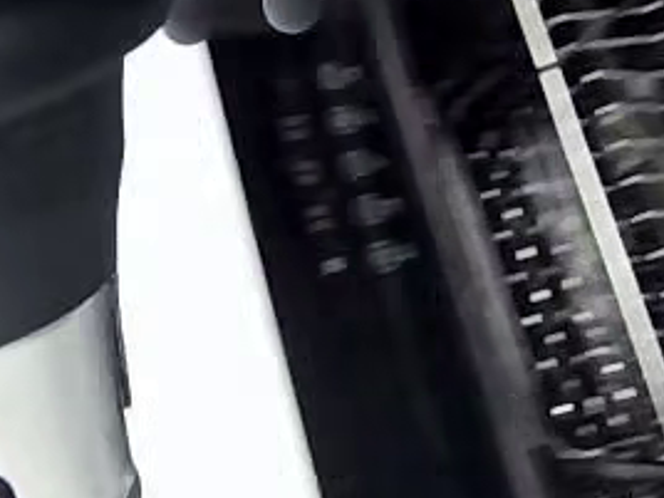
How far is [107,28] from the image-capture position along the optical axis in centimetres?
5.4

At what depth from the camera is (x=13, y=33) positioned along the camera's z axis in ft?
0.155

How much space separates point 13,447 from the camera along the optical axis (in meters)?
0.069

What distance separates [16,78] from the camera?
4.8cm

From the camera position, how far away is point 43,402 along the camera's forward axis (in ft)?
0.222

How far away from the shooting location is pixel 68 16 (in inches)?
1.97

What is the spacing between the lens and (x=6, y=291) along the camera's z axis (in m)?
0.059
